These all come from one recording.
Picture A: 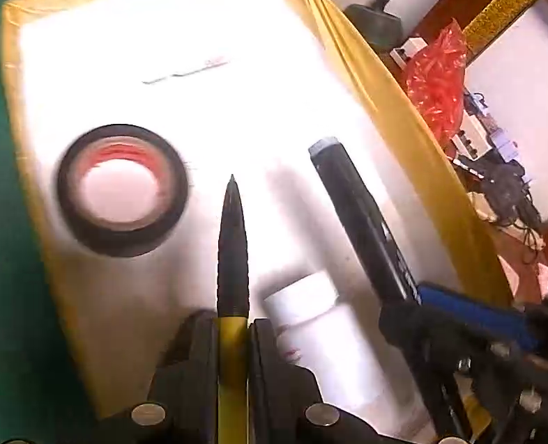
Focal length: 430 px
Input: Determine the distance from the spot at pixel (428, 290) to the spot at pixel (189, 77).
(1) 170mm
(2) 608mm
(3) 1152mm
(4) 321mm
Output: (1)
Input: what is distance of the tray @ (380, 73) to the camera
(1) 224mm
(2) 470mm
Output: (1)
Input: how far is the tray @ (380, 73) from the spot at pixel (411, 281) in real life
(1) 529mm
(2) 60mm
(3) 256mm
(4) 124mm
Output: (4)
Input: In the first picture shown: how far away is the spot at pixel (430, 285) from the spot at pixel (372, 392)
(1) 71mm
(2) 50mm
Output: (2)
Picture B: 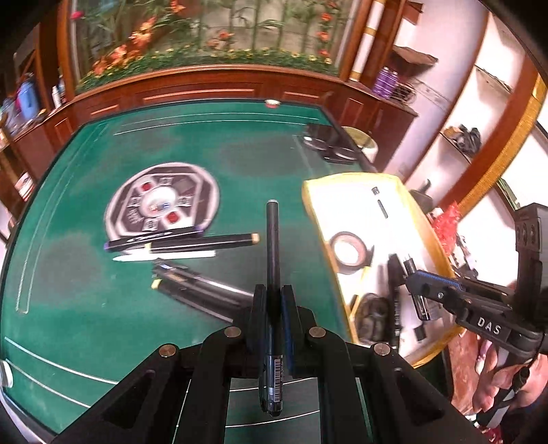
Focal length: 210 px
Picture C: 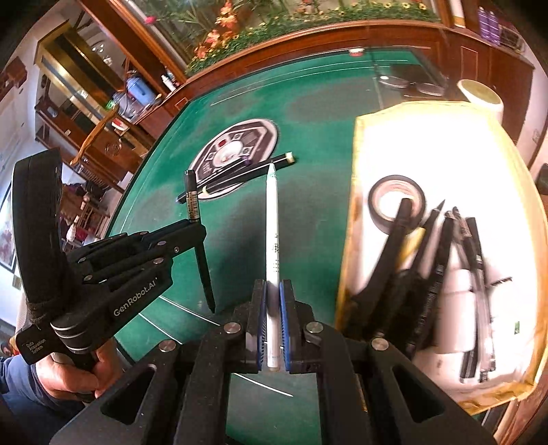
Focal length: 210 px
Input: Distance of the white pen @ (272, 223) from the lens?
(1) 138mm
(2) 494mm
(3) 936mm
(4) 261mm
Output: (1)
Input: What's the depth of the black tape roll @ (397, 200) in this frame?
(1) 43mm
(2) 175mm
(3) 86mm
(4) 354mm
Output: (2)
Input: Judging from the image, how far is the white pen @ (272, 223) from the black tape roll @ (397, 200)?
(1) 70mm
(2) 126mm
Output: (2)
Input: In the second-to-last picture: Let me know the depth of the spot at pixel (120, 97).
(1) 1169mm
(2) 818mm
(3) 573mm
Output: (2)
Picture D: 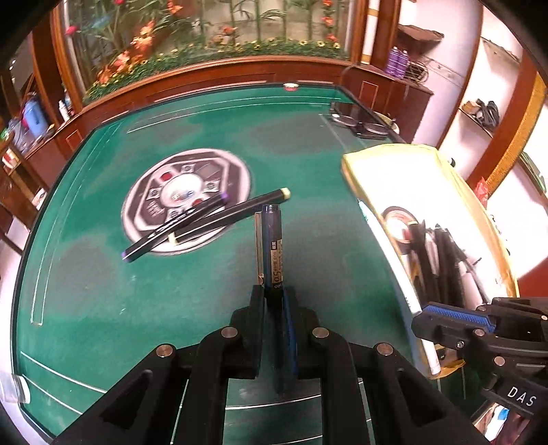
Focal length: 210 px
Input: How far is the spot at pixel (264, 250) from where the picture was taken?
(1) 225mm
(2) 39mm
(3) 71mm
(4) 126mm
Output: (4)
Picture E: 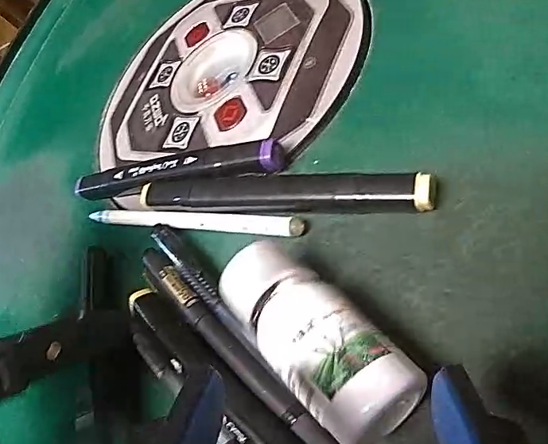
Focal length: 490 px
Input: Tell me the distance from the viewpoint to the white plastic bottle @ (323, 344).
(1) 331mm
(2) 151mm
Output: (2)
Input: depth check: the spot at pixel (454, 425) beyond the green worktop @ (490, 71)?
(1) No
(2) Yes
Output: (1)
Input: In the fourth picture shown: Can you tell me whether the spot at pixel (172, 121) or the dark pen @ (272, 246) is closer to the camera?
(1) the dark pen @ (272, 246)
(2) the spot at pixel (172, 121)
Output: (1)
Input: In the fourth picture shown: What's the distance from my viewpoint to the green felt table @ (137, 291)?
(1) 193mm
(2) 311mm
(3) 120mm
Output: (1)
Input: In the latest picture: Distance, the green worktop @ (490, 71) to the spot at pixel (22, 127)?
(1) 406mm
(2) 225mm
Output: (1)
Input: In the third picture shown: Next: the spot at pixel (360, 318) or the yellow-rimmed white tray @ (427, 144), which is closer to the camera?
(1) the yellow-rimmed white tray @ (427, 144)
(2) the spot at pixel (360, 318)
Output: (2)
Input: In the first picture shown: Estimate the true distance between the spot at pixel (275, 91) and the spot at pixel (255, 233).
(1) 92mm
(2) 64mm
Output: (1)
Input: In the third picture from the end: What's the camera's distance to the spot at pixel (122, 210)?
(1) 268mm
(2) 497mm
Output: (2)
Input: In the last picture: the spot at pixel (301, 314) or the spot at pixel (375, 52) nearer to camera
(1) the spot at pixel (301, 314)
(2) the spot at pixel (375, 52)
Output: (1)
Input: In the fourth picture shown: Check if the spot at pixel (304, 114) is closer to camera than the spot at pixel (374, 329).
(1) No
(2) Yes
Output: (1)
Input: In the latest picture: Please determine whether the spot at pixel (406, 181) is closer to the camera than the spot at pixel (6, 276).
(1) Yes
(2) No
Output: (1)
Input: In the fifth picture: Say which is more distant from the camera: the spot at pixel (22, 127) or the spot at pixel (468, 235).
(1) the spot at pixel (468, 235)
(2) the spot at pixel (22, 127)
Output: (2)
